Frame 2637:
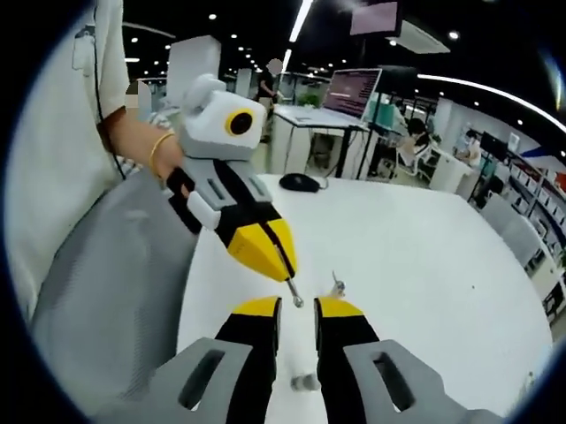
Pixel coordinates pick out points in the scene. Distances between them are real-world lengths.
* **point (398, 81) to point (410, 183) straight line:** 7 ft
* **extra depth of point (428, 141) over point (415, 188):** 3 ft
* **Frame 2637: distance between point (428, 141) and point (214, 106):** 8 ft
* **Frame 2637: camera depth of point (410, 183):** 9 ft
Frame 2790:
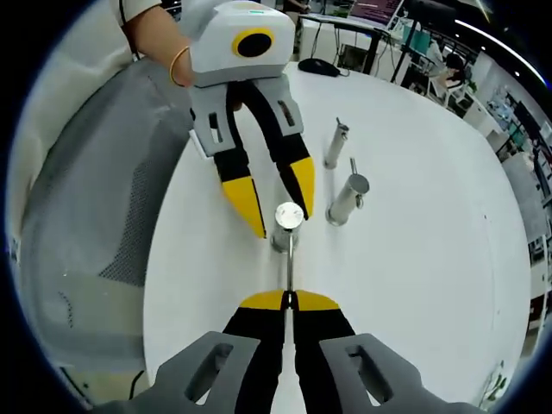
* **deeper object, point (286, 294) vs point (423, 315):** Point (423, 315)
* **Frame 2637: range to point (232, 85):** 13 ft
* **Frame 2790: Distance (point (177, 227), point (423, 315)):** 1 ft
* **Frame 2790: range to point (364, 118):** 1 ft
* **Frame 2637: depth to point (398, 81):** 4 ft
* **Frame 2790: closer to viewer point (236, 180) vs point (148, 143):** Point (236, 180)
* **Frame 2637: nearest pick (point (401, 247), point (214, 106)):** Point (214, 106)
